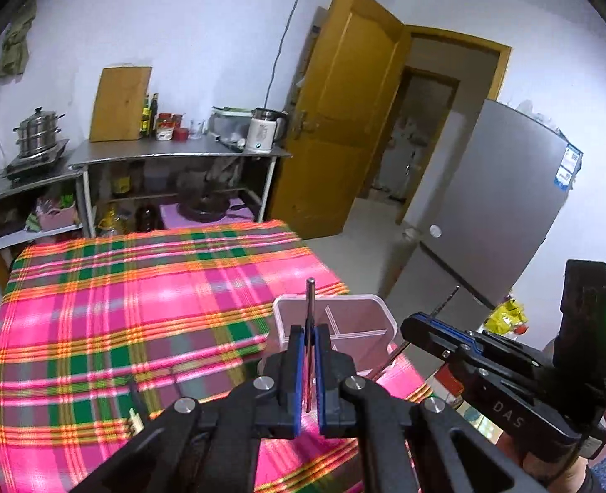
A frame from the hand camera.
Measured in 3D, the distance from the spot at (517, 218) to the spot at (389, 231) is 211.5 centimeters.
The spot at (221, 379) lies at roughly 30.9 centimeters from the camera.
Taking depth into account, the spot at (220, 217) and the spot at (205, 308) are 104.3 centimeters apart.
